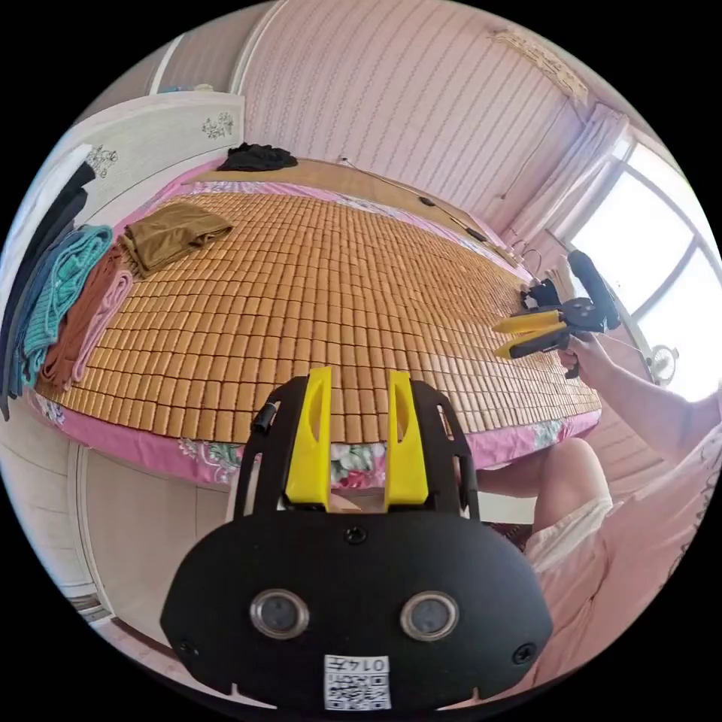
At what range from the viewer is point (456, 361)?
434 millimetres

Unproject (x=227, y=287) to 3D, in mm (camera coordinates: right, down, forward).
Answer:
(-261, -152, 338)

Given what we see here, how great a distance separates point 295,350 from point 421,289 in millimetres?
383

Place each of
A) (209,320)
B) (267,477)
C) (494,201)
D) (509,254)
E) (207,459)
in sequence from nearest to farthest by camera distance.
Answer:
(267,477) → (207,459) → (209,320) → (509,254) → (494,201)

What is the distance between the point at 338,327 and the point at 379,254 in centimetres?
33.0

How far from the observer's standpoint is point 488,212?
1633 millimetres

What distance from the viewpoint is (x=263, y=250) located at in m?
0.423

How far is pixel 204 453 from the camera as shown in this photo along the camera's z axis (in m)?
0.216

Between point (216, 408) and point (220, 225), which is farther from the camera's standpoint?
point (220, 225)

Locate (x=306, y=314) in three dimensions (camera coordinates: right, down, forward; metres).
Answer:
(-0.103, -0.094, 0.364)

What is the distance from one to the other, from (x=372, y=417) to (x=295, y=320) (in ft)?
0.681

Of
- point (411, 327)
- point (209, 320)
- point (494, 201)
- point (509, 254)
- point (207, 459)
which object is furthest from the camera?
point (494, 201)

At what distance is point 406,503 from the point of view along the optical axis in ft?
0.197

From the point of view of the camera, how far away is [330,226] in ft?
1.874

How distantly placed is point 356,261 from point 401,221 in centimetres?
50.0

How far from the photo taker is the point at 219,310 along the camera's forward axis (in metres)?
0.312

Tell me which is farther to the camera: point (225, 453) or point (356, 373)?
point (356, 373)

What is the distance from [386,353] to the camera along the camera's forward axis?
379 millimetres

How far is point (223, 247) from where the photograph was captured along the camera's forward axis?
0.396m

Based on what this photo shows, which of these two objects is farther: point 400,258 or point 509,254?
point 509,254

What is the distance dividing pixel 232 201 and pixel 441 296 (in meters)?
0.805

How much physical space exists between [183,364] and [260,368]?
0.126 meters

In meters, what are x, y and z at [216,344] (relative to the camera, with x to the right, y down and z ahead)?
(-0.231, -0.037, 0.283)
